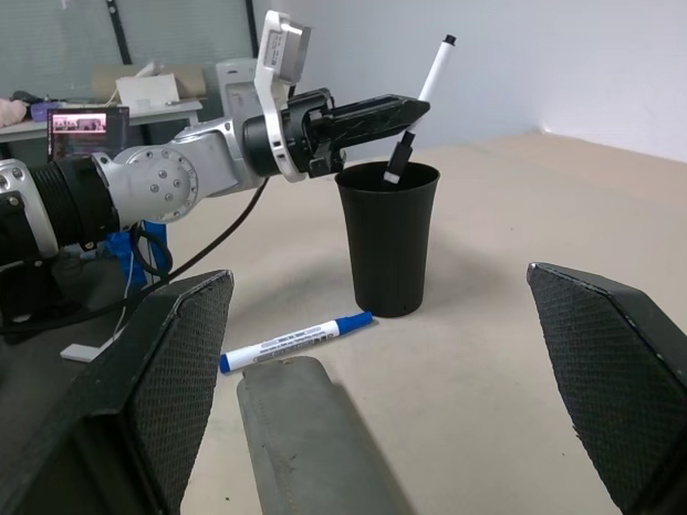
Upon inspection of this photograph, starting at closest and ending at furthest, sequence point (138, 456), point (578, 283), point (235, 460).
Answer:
1. point (138, 456)
2. point (578, 283)
3. point (235, 460)

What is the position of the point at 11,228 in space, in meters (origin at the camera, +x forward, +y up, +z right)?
(0.265, 0.018, -0.203)

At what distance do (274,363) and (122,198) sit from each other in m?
0.157

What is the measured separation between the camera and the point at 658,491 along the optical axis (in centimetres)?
6.2

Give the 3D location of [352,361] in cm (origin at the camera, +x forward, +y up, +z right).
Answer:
(32.9, -7.8, 0.8)

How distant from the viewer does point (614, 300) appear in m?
0.072

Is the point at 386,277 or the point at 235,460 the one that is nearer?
the point at 235,460

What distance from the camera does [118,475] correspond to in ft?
0.189

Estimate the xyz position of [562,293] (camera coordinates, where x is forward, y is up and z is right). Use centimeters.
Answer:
(8.7, -0.7, 4.4)

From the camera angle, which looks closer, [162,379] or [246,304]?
[162,379]

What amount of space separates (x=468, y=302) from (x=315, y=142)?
0.190 meters

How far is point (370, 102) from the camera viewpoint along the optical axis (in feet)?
1.078

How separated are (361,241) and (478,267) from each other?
0.148 meters

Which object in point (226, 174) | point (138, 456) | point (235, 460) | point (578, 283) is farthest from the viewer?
point (226, 174)

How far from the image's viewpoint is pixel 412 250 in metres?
0.347

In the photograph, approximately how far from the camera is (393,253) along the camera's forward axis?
34.3 cm

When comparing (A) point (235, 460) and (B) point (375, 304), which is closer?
(A) point (235, 460)

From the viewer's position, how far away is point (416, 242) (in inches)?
13.62

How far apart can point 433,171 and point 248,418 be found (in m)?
0.230

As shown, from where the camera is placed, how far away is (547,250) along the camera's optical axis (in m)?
0.450

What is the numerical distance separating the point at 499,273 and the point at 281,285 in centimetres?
21.1

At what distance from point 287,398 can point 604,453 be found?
20.7 cm

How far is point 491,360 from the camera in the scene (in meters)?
0.315
